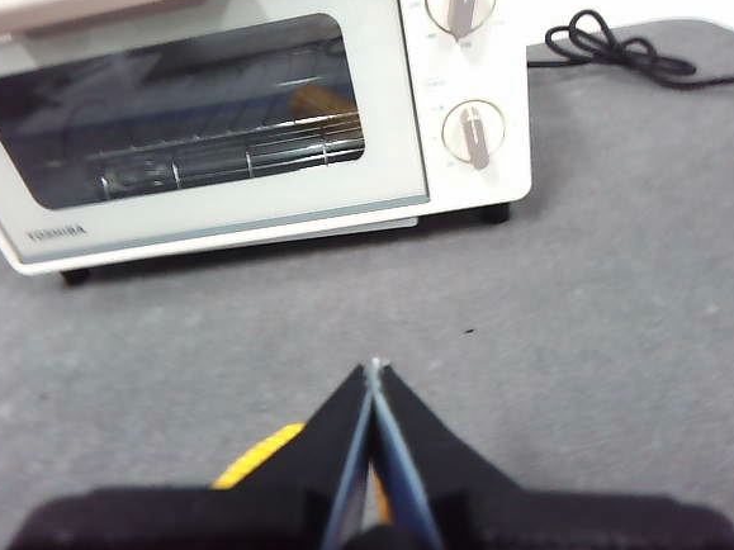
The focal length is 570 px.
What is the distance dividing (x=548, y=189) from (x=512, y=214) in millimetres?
43

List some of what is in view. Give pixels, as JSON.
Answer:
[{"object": "oven", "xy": [217, 118]}]

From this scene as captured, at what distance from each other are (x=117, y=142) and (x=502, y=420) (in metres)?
0.279

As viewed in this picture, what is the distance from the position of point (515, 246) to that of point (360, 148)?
11.9 cm

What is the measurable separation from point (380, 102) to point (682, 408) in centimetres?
22.3

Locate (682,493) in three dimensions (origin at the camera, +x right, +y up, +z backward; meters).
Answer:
(0.122, -0.084, -0.220)

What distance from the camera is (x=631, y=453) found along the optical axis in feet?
0.781

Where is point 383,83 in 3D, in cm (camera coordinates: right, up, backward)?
(0.9, 11.1, -32.7)

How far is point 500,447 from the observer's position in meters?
0.251

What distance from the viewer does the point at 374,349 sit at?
0.318m

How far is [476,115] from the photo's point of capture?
0.331 m

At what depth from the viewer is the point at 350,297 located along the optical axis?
1.182 feet

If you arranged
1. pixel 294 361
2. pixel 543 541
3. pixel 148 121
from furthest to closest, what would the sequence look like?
pixel 148 121
pixel 294 361
pixel 543 541

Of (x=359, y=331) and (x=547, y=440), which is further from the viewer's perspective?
(x=359, y=331)

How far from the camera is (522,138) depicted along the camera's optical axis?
34.3 centimetres

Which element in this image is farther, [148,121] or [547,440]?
[148,121]

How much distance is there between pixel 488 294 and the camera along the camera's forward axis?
1.110 ft

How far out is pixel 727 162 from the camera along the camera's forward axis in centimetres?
41.0
